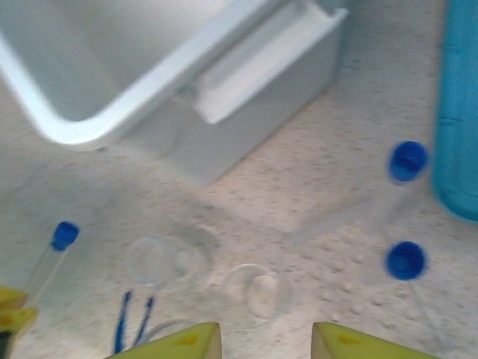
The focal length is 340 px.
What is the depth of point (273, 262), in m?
0.309
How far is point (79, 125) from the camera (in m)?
0.173
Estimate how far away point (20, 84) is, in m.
0.188
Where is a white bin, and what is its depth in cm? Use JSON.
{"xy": [186, 82], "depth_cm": 17.9}
